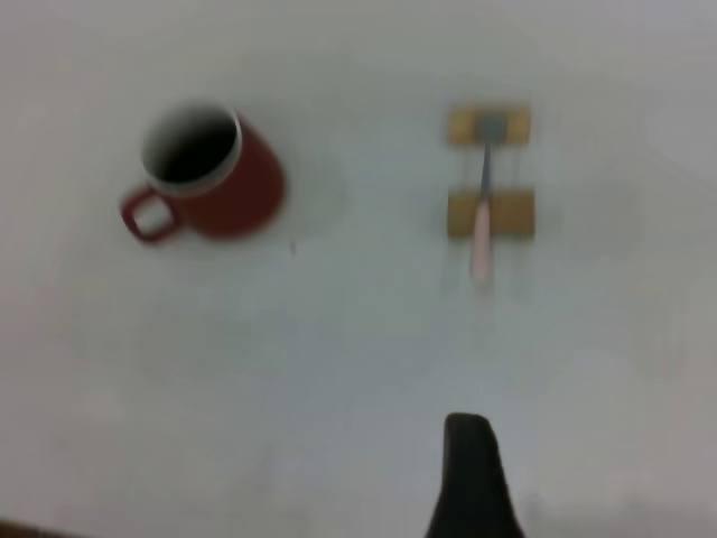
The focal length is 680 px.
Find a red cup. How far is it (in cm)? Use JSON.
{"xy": [215, 174], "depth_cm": 46.6}
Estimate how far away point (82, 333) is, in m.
0.54
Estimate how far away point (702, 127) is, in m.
0.50
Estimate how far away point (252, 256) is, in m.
0.53
